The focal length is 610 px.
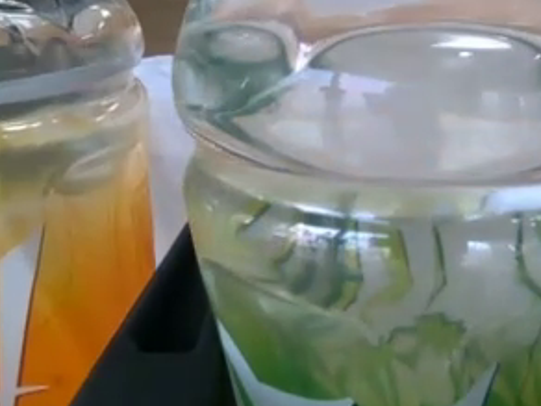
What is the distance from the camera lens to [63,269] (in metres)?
0.125

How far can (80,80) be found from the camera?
0.116 m

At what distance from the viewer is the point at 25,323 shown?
125 millimetres

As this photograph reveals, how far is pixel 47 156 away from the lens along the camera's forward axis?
0.117m

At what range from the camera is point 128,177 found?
5.16 inches

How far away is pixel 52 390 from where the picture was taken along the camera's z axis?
0.133m

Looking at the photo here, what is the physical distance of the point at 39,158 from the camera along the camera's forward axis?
0.116 meters

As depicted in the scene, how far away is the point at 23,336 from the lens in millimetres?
126

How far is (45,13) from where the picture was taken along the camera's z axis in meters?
0.114
